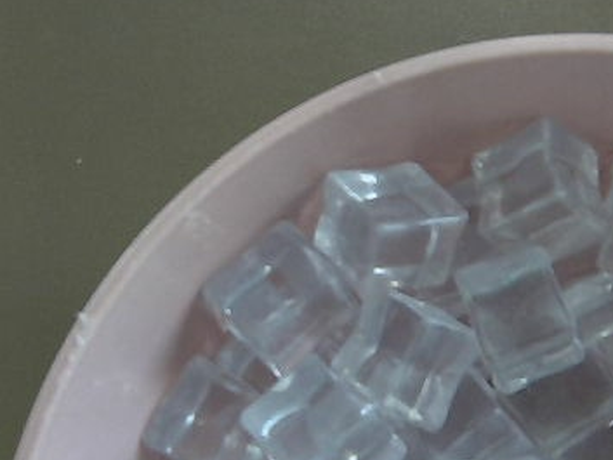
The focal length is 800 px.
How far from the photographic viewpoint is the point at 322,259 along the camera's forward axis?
168mm

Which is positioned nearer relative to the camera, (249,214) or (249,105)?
(249,214)

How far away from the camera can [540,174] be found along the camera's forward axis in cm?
16.3

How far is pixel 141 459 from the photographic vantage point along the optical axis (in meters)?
0.171

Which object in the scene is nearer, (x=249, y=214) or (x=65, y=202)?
(x=249, y=214)

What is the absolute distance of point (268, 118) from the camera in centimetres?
25.0

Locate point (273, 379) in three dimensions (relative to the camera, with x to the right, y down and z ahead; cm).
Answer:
(-0.7, 3.2, 17.1)

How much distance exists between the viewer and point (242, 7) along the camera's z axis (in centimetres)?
25.8

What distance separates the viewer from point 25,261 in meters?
0.250

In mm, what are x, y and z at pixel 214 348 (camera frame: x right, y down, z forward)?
(-20, 26, 175)

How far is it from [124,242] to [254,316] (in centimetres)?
9.2

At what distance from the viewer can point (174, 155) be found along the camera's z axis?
0.251 metres

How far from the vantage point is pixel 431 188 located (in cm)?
16.7

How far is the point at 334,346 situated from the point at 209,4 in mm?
136

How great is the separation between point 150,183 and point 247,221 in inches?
3.92

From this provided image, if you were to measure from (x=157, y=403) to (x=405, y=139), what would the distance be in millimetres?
75

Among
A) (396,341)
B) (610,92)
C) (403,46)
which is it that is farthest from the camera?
(403,46)

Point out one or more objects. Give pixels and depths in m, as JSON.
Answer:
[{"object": "wide pink bowl", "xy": [143, 297], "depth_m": 0.148}, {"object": "ice", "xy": [499, 410], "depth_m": 0.172}]
